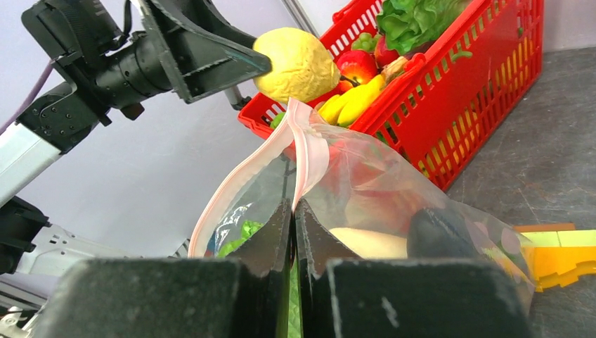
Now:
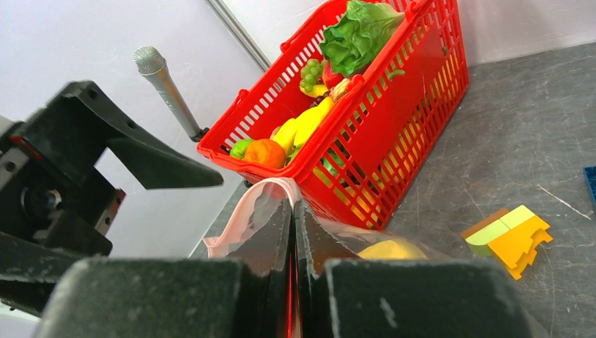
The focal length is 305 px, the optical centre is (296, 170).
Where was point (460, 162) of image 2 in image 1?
[516, 159]
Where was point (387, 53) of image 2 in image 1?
[455, 31]
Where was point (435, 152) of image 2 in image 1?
[489, 145]
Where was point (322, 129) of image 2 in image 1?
[373, 109]
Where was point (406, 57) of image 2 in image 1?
[475, 37]
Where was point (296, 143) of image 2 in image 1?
[340, 121]
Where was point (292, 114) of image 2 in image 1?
[337, 90]
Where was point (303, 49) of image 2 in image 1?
[356, 21]
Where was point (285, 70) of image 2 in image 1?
[335, 43]
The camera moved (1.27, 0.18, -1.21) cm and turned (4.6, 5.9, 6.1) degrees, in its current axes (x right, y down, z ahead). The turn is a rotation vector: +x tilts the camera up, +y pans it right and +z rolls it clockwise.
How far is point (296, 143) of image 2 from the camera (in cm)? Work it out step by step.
In image 1: (340, 121)
Lens distortion: small
Corrected for the turn = (340, 121) rotated by (-4.6, -5.9, -6.1) degrees = (304, 143)
Parallax in x = 304 − 296 = 8 px, too small to triangulate
Depth ≈ 48.3 cm
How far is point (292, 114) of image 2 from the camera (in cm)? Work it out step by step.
In image 1: (337, 90)
Lens distortion: small
Corrected for the turn = (337, 90) rotated by (-4.6, -5.9, -6.1) degrees = (298, 114)
Parallax in x = 298 − 292 = 6 px, too small to triangulate
Depth ≈ 66.5 cm
